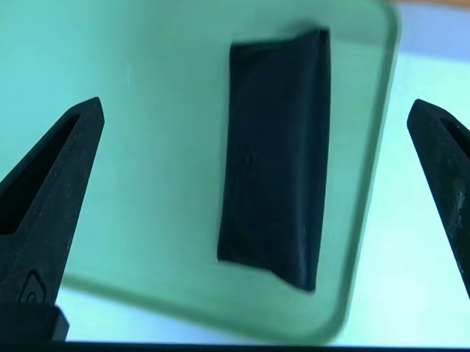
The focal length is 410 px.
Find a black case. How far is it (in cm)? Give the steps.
Position in the image: (278, 135)
Edges: (268, 270), (283, 41)
Span in pixels = √((283 − 268)² + (270 − 41)²) = 229 px
True span ≈ 15.3 cm
Depth = focal length × true span ÷ span in pixels = 410 × 15.3 ÷ 229 = 27.4 cm
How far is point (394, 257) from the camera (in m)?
0.287
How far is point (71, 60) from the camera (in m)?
0.334
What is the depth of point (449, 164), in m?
0.094
